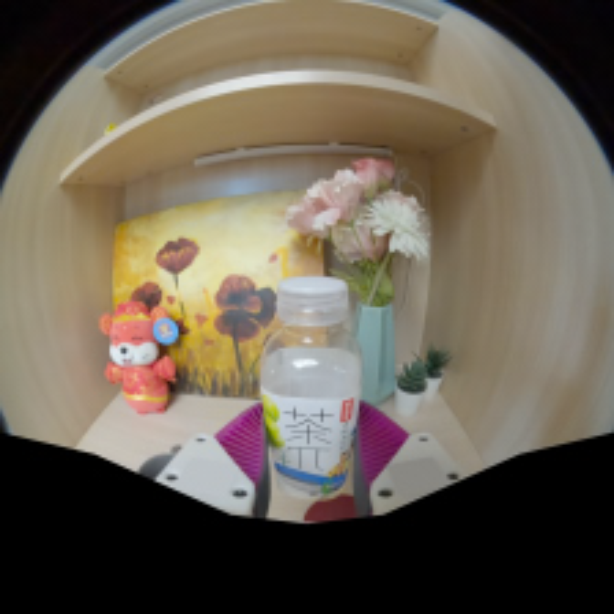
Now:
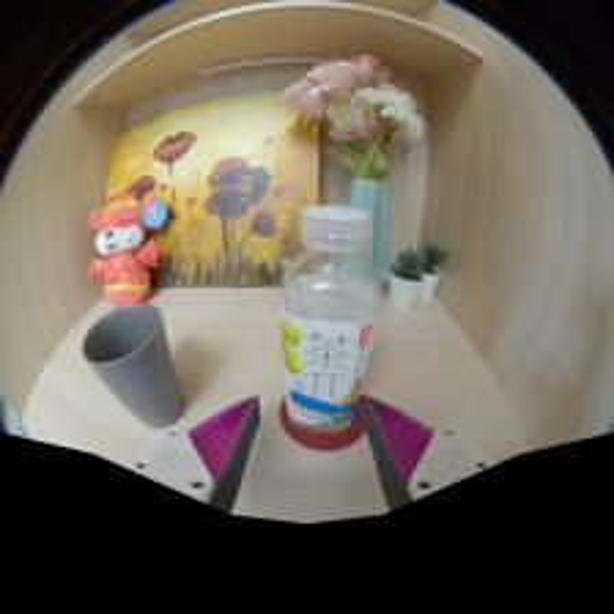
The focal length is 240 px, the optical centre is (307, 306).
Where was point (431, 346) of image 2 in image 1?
hidden
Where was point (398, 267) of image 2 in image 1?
[404, 382]
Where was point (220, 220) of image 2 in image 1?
[232, 340]
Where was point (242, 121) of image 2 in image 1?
[244, 233]
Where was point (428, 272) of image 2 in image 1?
[432, 376]
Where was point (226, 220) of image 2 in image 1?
[237, 340]
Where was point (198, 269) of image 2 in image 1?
[214, 383]
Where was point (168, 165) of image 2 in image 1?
[173, 275]
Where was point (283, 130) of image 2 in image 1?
[287, 244]
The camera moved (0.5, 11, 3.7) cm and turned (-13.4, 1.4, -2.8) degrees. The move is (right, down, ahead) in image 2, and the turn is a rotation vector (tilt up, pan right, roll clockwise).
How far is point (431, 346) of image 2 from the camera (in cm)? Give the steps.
In image 1: hidden, so can't triangulate
Estimated depth ≈ 31.0 cm
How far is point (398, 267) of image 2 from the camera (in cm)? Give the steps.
In image 1: (404, 382)
Lens distortion: too large to triangulate
Estimated depth ≈ 37.8 cm
